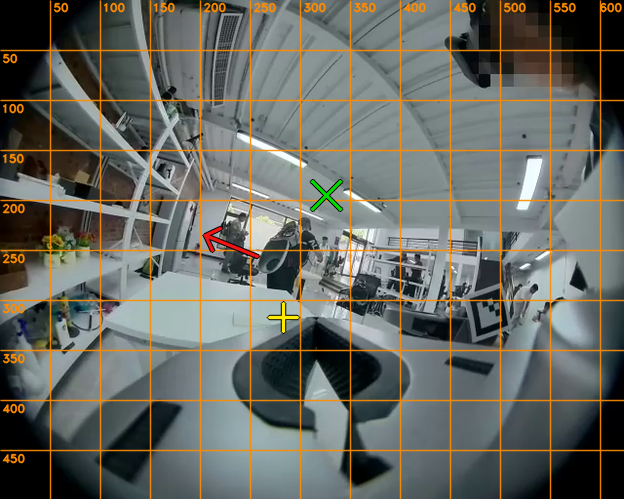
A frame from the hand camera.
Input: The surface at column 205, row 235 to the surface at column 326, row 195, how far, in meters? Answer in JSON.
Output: {"estimate_m": 4.28}
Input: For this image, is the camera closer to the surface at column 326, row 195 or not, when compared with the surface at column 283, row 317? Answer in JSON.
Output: {"estimate": false}
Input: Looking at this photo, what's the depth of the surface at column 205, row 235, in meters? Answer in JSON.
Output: {"estimate_m": 4.44}
